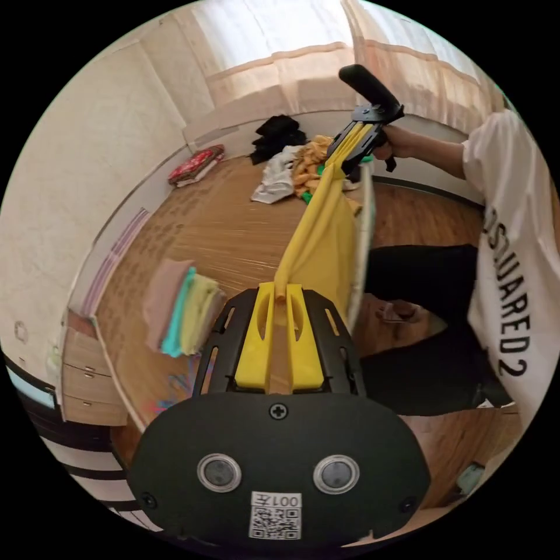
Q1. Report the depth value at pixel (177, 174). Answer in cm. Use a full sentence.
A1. Measured from the camera, pixel (177, 174) is 112.2 cm away.

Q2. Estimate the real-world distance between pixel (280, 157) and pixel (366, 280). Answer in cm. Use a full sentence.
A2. The direct distance between pixel (280, 157) and pixel (366, 280) works out to 76.2 cm.

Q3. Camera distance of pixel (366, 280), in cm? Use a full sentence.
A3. From the viewpoint of this photo, pixel (366, 280) is 44.9 cm away.

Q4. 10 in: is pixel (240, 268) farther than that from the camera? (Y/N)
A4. Y

